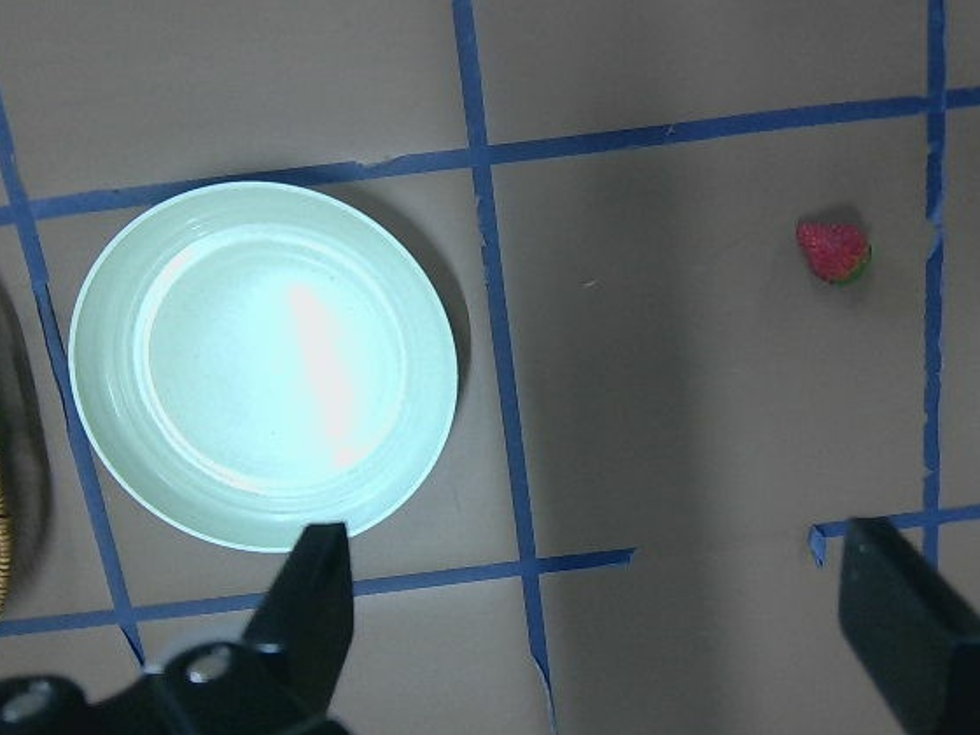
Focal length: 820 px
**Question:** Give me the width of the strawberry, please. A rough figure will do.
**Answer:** 3 cm

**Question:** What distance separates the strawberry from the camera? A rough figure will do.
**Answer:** 41 cm

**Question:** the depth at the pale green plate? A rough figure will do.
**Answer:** 44 cm

